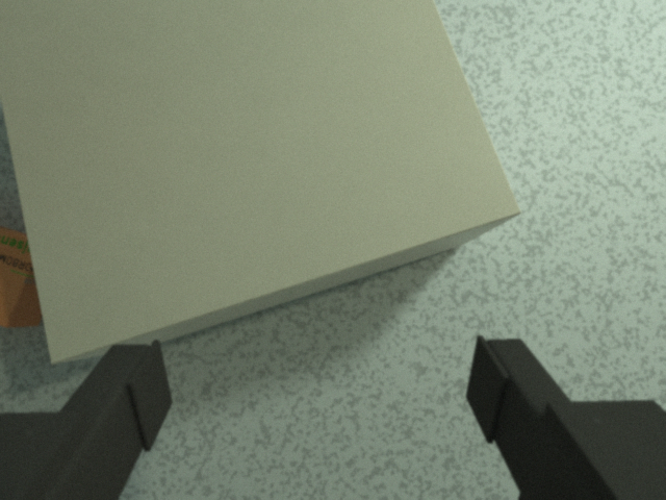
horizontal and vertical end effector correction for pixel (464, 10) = 125 mm right, then 124 mm up.
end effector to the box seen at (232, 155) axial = 132 mm.
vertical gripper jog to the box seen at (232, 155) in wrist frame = 31 mm up.
